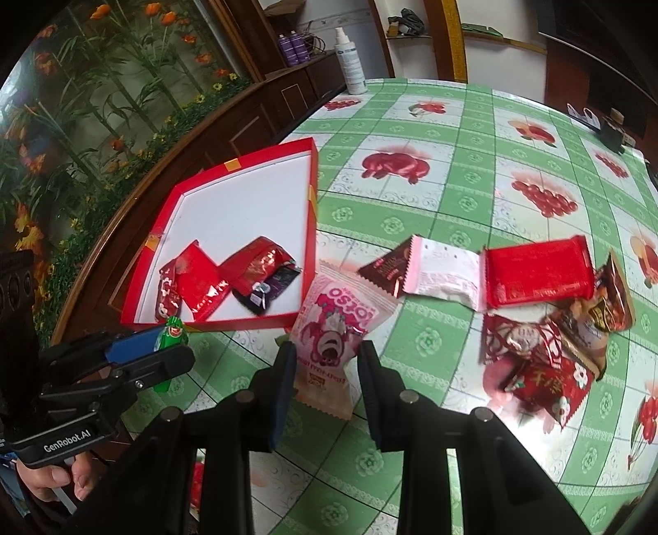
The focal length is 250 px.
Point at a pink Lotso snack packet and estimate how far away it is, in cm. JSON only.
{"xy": [344, 305], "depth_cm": 11.8}
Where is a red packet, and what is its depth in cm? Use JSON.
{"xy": [202, 288], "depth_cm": 24.6}
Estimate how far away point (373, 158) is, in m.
0.302
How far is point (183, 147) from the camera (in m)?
0.773
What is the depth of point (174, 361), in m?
0.119
